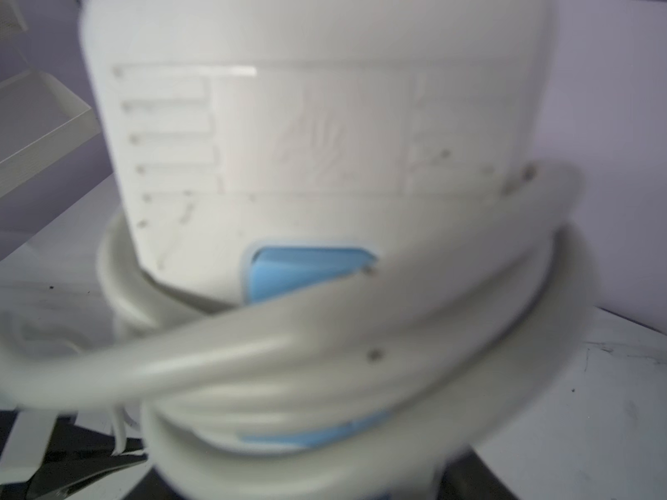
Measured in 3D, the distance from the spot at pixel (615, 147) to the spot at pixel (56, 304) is 84.9 cm.
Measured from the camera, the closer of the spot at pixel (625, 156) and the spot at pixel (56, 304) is the spot at pixel (625, 156).
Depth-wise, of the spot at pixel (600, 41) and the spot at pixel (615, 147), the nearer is the spot at pixel (600, 41).
